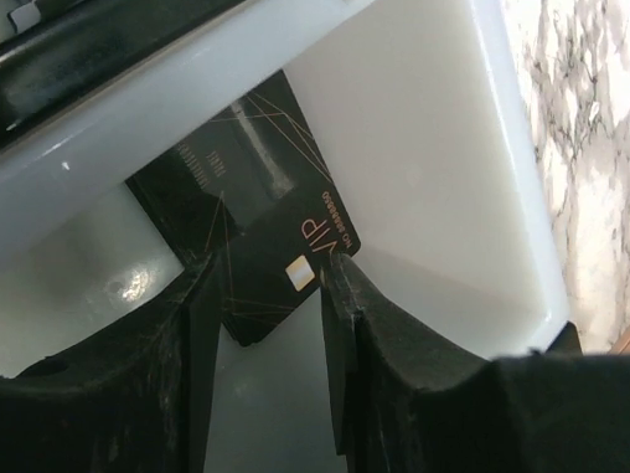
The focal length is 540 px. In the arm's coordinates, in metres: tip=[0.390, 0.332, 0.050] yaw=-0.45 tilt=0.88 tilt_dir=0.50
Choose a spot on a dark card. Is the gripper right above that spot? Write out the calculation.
Dark card: pixel (237, 193)
Spot straight below the gripper: (229, 241)
Gap right in the image ≈ 0.002 m
Gap up in the image ≈ 0.016 m
Image right, in the arm's axes = (cos(yaw), sin(yaw)) = (cos(-0.45), sin(-0.45)) = (0.900, -0.435)
Image up, in the arm's axes = (-sin(yaw), cos(yaw)) = (0.435, 0.900)
Move = gap right × image right + gap up × image up = 0.002 × (0.900, -0.435) + 0.016 × (0.435, 0.900) = (0.009, 0.014) m
New position = tip + move = (0.390, 0.332) + (0.009, 0.014) = (0.399, 0.346) m
Length of the move = √(0.009² + 0.014²) = 0.017 m
Lined up (within 0.02 m)? 0.017 < 0.02, so yes
